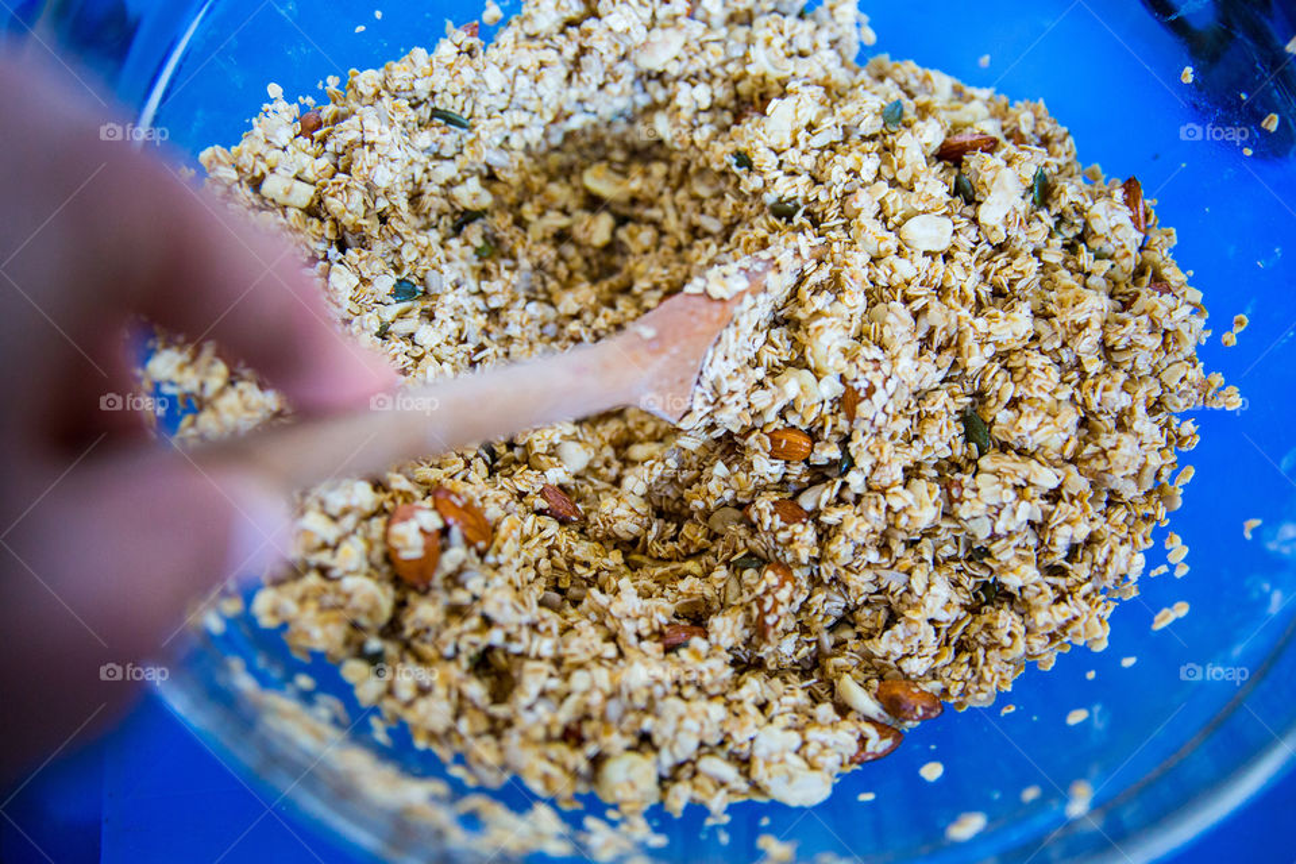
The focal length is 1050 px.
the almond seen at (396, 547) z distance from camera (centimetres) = 24
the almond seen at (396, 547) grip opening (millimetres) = 13
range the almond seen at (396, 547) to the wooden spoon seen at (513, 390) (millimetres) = 60
